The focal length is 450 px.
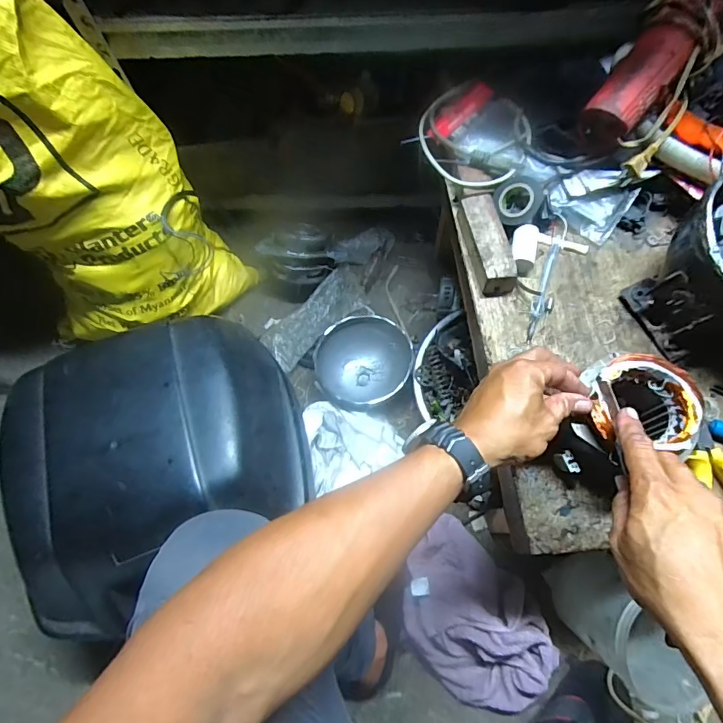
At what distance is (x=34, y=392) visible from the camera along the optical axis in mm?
567

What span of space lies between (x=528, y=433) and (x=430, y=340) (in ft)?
1.427

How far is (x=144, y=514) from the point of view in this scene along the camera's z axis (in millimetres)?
492

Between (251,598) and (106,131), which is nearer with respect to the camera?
(251,598)

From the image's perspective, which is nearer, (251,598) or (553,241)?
(251,598)

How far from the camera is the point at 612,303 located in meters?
0.539

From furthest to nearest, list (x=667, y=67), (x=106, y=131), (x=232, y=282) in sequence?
(x=232, y=282) > (x=106, y=131) > (x=667, y=67)

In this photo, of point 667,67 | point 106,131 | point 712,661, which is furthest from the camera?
point 106,131

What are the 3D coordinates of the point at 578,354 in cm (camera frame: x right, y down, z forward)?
(25.4, -0.8, 52.3)

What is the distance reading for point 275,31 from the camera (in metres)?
0.634

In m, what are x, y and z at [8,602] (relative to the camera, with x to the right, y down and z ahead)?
(-0.602, 0.412, 0.763)

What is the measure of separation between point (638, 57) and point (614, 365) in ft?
1.187

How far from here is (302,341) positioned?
0.862 metres

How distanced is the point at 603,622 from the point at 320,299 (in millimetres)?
663

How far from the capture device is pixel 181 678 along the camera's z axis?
0.722 feet

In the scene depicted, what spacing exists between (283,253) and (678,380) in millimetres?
653

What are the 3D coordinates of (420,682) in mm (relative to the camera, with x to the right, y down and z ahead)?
(91, 493, 685)

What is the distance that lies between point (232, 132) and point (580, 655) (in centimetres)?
110.8

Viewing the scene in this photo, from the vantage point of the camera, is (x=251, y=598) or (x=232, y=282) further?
(x=232, y=282)

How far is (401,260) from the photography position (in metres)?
0.953

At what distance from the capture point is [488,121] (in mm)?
593

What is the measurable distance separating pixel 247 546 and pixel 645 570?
0.252 meters

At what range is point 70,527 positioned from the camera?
490mm
